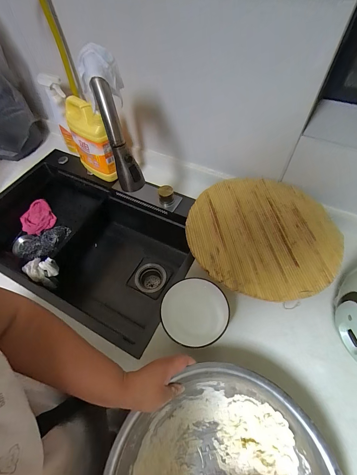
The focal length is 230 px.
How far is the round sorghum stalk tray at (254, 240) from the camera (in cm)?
54.6
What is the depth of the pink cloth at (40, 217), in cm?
81.7
